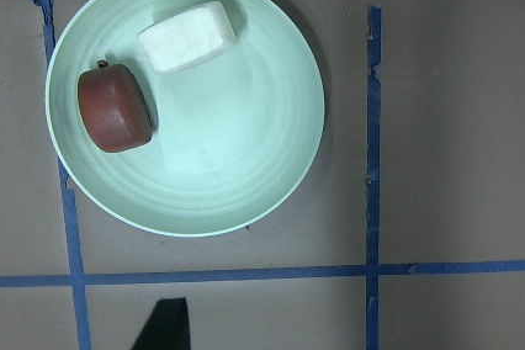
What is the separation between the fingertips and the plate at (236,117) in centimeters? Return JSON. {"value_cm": 29.5}
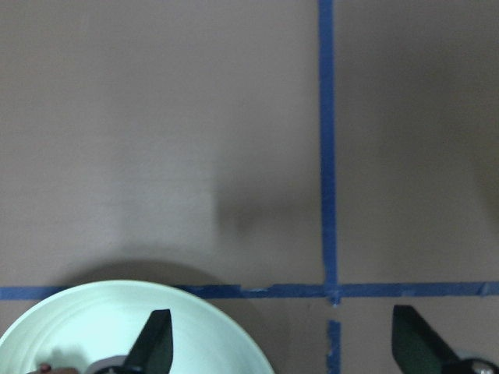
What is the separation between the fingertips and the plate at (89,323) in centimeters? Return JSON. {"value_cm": 15.5}
